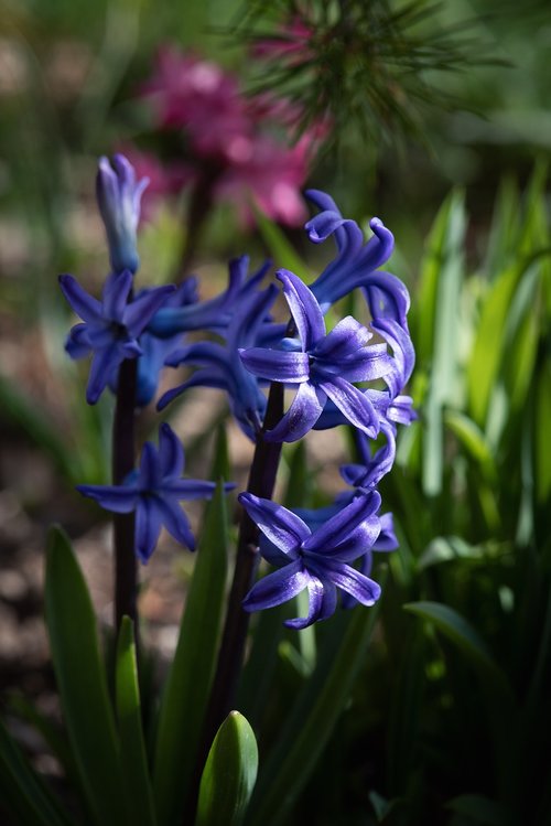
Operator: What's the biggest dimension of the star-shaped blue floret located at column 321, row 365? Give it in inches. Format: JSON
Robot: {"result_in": 1.4}
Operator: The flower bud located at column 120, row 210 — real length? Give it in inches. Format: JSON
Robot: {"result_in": 1.0}
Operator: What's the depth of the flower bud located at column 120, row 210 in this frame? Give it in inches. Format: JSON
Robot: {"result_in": 12.2}
